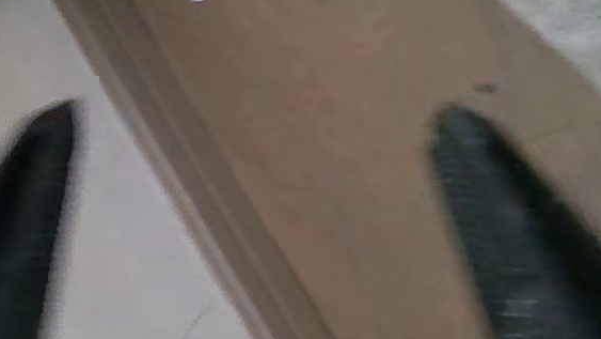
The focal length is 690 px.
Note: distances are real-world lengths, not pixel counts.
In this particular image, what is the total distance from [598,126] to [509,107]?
51mm

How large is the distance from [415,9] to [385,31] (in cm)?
3.1

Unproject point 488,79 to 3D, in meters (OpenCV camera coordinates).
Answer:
(0.104, -0.051, 0.400)

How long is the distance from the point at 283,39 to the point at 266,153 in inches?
4.89

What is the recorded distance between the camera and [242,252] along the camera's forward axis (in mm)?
648

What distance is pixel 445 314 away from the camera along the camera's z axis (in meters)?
0.538

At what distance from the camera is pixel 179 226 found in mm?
642

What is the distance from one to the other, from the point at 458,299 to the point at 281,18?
0.793 ft

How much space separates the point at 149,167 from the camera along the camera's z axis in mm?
646

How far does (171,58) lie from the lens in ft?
2.149

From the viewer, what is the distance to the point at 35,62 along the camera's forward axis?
619 millimetres

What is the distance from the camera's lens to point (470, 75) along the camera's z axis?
16.11 inches

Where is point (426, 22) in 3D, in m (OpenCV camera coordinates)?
(0.073, -0.086, 0.414)

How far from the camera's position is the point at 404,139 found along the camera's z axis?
476mm

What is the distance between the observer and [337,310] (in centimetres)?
64.5

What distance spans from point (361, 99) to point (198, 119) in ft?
0.712

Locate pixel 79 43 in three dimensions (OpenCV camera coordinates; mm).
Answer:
(-216, -123, 646)

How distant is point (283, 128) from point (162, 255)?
0.555ft
